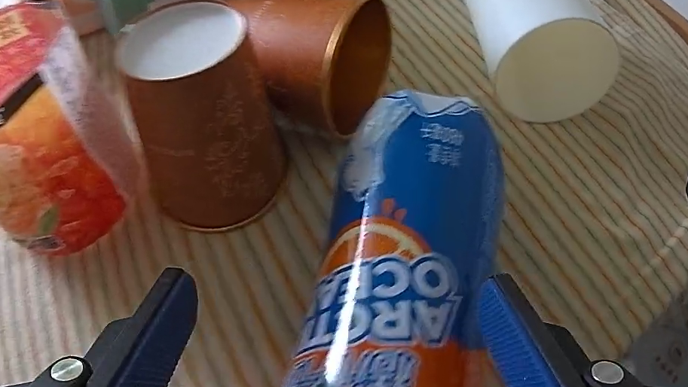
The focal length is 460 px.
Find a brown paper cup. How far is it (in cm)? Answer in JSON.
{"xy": [195, 89], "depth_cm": 15.5}
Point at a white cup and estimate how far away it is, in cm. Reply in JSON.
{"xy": [551, 52], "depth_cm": 20.9}
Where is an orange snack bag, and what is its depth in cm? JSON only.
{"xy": [11, 103], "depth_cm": 13.0}
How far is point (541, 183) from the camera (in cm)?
22.2
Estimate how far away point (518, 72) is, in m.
0.22
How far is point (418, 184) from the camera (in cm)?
14.4
